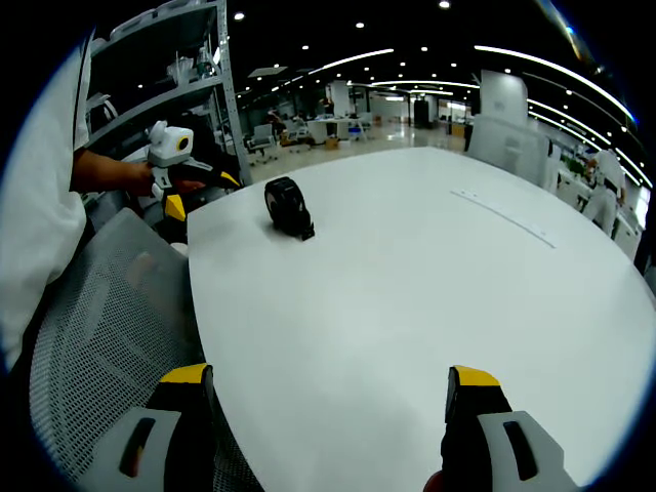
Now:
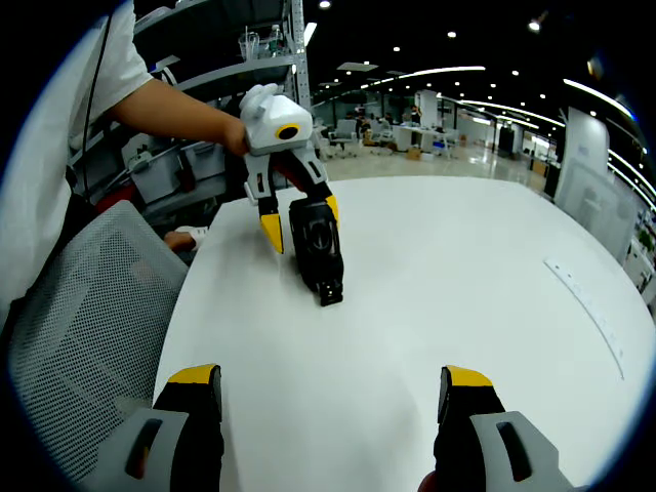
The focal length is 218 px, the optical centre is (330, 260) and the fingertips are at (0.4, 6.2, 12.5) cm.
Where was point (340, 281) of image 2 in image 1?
[308, 228]
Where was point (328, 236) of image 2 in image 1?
[296, 194]
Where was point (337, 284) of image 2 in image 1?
[307, 231]
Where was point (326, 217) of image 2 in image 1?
[293, 185]
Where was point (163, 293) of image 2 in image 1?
[172, 284]
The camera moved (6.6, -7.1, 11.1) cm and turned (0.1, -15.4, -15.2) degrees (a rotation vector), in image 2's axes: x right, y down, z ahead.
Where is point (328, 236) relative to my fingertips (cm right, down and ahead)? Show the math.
Same point in image 1: (296, 194)
Lens distortion: small
With the camera's turn undone = (296, 194) rotated by (-0.1, 15.4, 15.2) degrees = (373, 195)
Disparity in x = 373 - 328 = 45 px
Pixels from centre = 373 - 330 = 43 px
Depth = (focal length * move right - pixels from centre * move ahead) / disparity = (218 * 6.6 - 43 * 11.1) / 45 = (1438.8 - 477.3) / 45 = 961.5 / 45 = 21.4 cm
Right of the camera = (x - centre x) * depth / focal length = (328 - 330) * 21.4 / 218 = -0.2 cm
Down from the camera = (y - centre y) * depth / focal length = (236 - 260) * 21.4 / 218 = -2.4 cm
Offset = (right, down, depth) - fingertips = (-0.2, -2.4, 21.4) - (0.4, 6.2, 12.5) = (-0.6, -8.6, 8.9) cm
If I closed now, would that point be between the fingertips? no
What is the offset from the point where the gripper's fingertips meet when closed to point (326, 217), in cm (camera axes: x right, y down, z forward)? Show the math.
Same point in image 1: (293, 185)
Lens distortion: small
With the camera's turn undone = (293, 185) rotated by (-0.1, 15.4, 15.2) degrees = (372, 186)
Disparity in x = 372 - 326 = 46 px
Pixels from centre = 372 - 330 = 42 px
Depth = (focal length * move right - pixels from centre * move ahead) / disparity = (218 * 6.6 - 42 * 11.1) / 46 = (1438.8 - 466.2) / 46 = 972.6 / 46 = 21.1 cm
Right of the camera = (x - centre x) * depth / focal length = (326 - 330) * 21.1 / 218 = -0.4 cm
Down from the camera = (y - centre y) * depth / focal length = (217 - 260) * 21.1 / 218 = -4.2 cm
Offset = (right, down, depth) - fingertips = (-0.4, -4.2, 21.1) - (0.4, 6.2, 12.5) = (-0.8, -10.4, 8.6) cm
If I closed now, would that point be between the fingertips? no
